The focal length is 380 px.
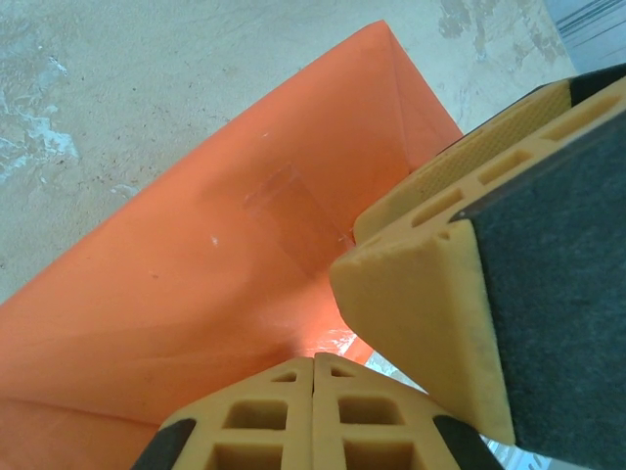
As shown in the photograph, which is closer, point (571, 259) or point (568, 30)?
point (571, 259)

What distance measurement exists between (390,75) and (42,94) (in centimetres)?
19.3

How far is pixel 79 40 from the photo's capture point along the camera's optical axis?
0.710 ft

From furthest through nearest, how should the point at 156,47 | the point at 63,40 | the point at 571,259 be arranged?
the point at 156,47
the point at 63,40
the point at 571,259

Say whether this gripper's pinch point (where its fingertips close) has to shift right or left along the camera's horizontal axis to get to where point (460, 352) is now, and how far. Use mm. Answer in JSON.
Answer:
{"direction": "right", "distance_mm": 20}

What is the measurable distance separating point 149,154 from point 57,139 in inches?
1.85

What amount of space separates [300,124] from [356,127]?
0.057ft

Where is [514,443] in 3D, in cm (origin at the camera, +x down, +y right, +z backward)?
(3.0, 2.9, -5.3)

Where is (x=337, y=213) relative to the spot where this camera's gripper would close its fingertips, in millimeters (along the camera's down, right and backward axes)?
(-39, 7, -9)

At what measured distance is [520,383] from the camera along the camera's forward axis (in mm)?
50

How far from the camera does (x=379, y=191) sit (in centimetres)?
11.0

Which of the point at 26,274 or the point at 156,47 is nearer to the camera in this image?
the point at 26,274

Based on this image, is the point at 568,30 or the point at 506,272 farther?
the point at 568,30

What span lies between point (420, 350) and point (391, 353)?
0.013 meters

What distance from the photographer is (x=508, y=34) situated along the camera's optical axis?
43.7 cm

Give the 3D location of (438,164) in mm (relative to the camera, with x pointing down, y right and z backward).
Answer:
(-17, 33, -96)

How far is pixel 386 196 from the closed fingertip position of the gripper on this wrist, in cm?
4.8

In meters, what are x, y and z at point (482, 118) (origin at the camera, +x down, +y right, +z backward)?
(-0.117, 0.179, -0.390)

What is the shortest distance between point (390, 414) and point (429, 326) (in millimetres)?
25

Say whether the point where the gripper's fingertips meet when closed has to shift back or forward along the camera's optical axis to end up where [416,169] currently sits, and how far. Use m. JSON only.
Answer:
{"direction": "forward", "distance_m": 0.019}

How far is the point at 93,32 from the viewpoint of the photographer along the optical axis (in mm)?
221

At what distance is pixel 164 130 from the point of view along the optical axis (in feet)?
0.766

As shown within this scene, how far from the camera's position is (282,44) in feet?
0.930

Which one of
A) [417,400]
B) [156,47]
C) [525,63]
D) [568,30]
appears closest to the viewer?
[417,400]

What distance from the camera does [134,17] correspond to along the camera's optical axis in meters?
0.233

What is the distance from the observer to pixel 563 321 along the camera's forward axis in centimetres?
4.7

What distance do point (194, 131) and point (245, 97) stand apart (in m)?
0.046
